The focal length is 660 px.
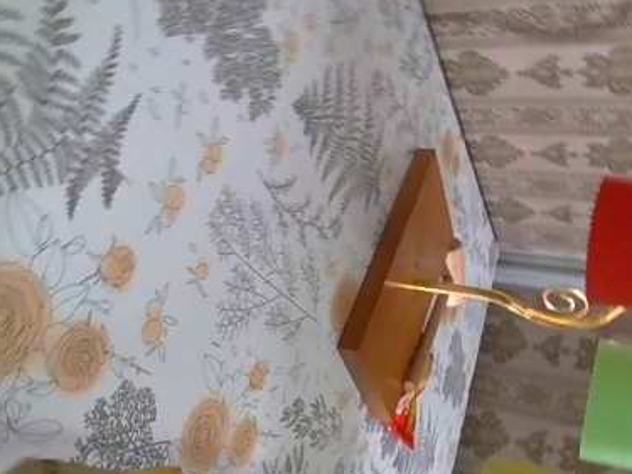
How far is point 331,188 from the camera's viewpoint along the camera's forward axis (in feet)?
1.468

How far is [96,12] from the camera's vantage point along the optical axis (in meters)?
0.251

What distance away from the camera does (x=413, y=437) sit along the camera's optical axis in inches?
24.93

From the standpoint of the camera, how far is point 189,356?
324 mm

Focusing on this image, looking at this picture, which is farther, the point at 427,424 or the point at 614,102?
the point at 427,424

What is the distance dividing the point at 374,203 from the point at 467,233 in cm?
30.9

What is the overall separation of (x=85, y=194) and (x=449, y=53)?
46.9 cm

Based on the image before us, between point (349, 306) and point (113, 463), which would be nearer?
point (113, 463)

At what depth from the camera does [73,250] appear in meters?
0.251

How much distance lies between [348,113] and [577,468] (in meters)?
0.635

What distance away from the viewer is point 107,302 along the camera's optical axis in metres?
0.270

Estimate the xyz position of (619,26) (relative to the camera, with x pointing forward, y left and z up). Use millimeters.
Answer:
(549, -254, 176)

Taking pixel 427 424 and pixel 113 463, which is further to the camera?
pixel 427 424

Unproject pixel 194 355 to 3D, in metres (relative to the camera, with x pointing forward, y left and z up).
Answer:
(0.327, 0.060, -0.059)

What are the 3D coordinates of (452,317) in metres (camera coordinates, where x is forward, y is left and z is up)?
(0.768, -0.160, -0.095)

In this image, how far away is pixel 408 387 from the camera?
566 mm

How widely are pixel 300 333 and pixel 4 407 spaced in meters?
0.222

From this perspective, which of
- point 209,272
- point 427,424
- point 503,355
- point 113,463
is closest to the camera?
point 113,463

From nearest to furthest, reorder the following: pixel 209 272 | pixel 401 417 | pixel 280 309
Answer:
pixel 209 272 < pixel 280 309 < pixel 401 417

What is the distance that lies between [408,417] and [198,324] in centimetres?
35.3

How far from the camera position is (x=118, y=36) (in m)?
0.262

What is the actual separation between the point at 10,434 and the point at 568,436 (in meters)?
0.804

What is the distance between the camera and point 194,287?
32.1cm
